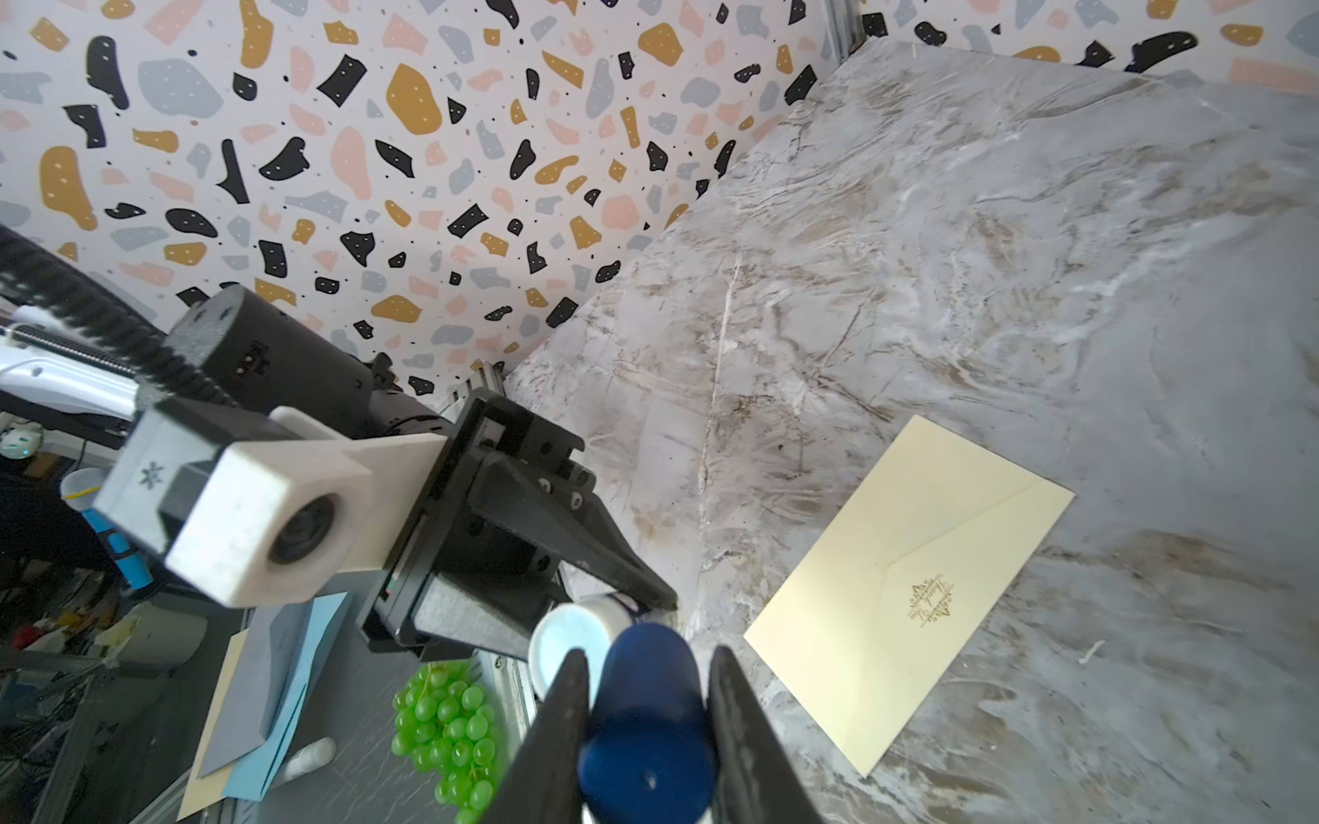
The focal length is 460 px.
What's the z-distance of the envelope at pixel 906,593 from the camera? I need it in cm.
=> 32.6 centimeters.
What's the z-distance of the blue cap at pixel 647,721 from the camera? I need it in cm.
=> 7.5 centimeters.
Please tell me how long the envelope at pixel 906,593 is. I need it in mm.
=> 220 millimeters.
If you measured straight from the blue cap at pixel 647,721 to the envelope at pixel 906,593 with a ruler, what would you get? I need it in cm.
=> 31.8 centimeters.
